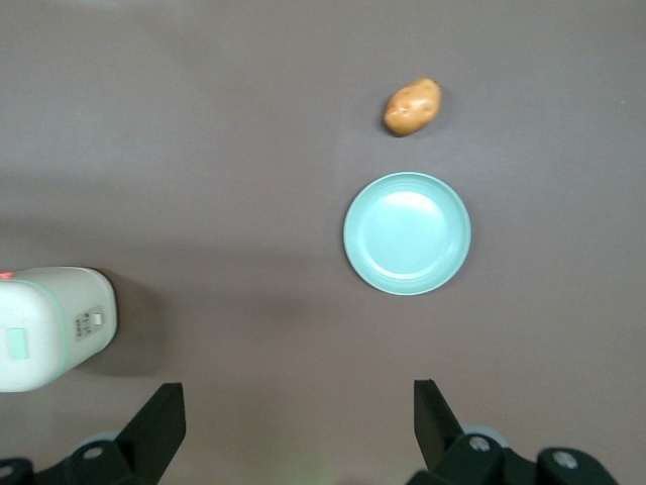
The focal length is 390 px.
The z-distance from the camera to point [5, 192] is 703 millimetres.
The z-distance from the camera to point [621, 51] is 587 millimetres.
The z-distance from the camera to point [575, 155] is 610 millimetres.
